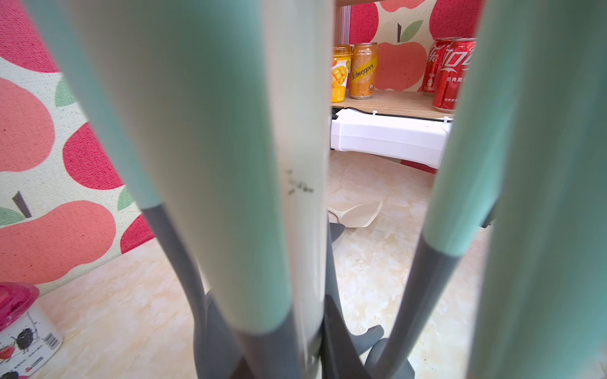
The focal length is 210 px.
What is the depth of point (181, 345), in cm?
30.6
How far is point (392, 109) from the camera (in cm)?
45.8
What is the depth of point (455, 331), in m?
0.30
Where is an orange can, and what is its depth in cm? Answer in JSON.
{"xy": [365, 53], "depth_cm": 48.9}
